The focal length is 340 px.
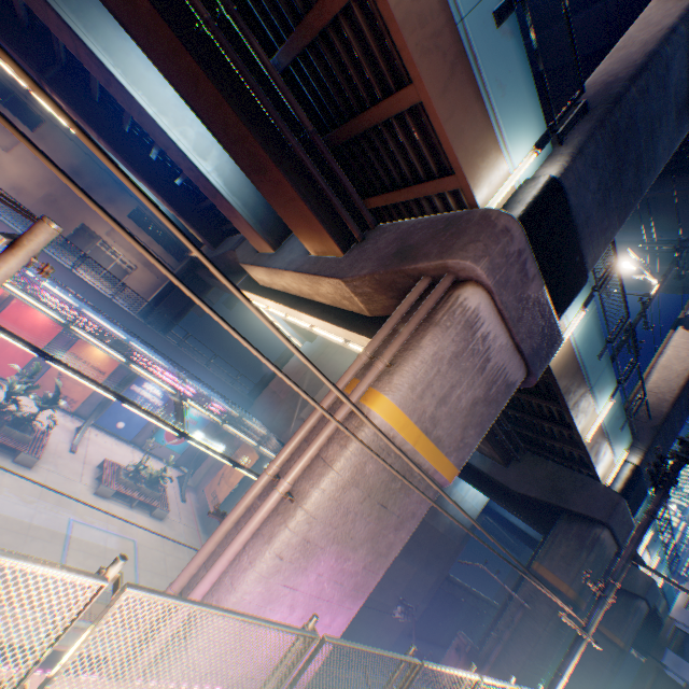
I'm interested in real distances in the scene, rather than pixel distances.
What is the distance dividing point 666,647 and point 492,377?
3229 cm

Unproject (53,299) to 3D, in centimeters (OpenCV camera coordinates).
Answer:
(-1684, -258, 1992)

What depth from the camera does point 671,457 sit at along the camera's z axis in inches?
343

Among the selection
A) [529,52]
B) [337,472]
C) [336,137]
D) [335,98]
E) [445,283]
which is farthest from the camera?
[529,52]

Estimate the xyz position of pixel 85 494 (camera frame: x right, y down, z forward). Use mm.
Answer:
(-12436, 7213, 16547)

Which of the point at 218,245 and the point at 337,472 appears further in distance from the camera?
the point at 218,245

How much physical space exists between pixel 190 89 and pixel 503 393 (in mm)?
9902

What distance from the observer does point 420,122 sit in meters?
6.75

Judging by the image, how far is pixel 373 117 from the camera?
6.85m

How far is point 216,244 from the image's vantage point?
911 inches

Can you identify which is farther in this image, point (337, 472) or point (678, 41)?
point (678, 41)

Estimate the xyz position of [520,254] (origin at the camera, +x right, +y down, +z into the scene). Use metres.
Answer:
(3.43, -1.75, 6.72)

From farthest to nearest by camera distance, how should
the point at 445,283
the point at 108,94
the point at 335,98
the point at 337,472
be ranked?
the point at 108,94 → the point at 335,98 → the point at 445,283 → the point at 337,472

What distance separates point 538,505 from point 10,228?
99.4 ft

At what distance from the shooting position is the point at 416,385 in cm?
620

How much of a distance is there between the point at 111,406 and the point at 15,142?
2914cm

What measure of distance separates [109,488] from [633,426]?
24.5 m

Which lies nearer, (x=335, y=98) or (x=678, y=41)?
(x=335, y=98)

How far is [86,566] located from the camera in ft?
43.4

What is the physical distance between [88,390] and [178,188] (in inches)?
545

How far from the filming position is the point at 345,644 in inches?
164

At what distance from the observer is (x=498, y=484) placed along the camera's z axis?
17547 millimetres

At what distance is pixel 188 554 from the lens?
1823cm
